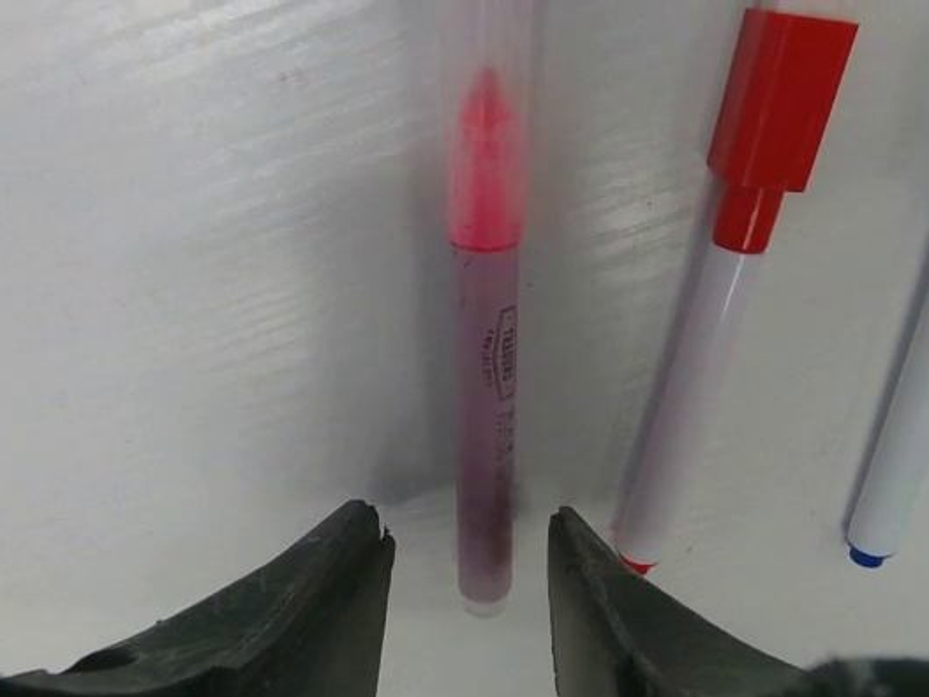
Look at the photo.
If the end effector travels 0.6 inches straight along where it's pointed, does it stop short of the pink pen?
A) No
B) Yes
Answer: B) Yes
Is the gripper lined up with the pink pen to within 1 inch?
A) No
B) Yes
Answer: A) No
